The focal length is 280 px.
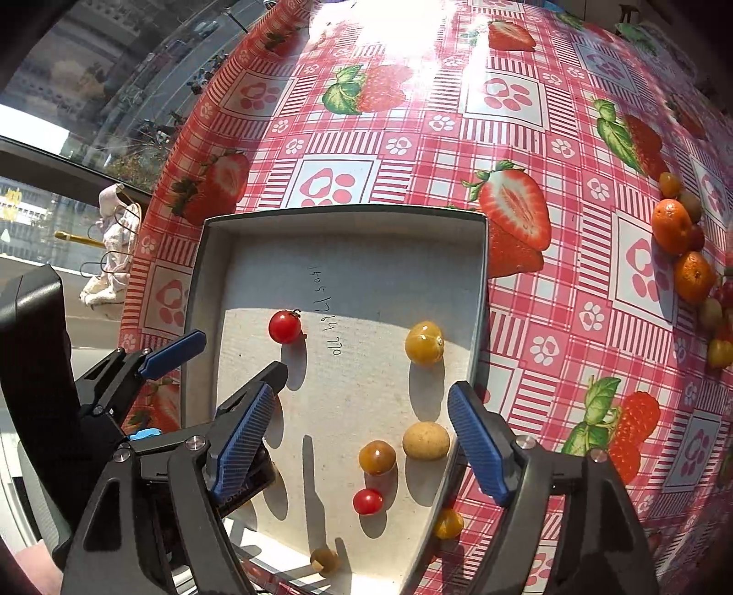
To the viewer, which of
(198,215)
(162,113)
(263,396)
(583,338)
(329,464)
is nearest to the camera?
(263,396)

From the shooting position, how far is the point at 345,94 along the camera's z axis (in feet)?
0.667

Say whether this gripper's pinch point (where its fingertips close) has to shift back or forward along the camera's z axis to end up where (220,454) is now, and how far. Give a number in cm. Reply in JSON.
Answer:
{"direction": "back", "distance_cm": 6.1}

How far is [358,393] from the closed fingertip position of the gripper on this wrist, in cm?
4.4

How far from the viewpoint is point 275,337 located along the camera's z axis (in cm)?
17.7

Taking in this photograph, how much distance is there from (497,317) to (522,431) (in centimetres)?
7.2

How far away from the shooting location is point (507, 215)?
15.2 centimetres

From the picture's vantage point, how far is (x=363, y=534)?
0.162m

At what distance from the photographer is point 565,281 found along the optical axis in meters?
0.137

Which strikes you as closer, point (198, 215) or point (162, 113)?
point (198, 215)

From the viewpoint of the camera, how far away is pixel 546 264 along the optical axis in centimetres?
14.3

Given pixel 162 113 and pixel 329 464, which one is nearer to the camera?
pixel 329 464

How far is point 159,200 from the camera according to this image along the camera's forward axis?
19.2 centimetres

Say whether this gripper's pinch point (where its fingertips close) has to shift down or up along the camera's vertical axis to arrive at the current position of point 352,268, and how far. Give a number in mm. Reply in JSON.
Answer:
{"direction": "up", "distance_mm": 64}

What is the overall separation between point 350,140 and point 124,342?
0.871 ft

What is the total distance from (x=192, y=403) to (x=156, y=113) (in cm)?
438.7

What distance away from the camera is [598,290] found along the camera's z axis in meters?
0.129

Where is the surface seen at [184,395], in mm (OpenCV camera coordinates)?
(-144, 68, 192)

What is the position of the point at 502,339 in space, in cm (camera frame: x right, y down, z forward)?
(8.3, 1.6, 14.9)

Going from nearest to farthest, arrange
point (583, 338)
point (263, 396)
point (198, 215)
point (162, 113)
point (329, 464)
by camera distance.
point (263, 396)
point (583, 338)
point (329, 464)
point (198, 215)
point (162, 113)

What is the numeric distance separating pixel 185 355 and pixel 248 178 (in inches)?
6.64

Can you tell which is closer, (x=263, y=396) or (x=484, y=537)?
(x=263, y=396)

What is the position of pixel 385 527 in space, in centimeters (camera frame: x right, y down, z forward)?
(1.8, 15.3, 15.7)

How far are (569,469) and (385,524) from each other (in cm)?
14.8

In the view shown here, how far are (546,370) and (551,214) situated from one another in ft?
0.321

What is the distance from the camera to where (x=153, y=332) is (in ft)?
0.717

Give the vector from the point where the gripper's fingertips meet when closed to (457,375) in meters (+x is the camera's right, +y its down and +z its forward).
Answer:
(0.056, 0.000, 0.024)
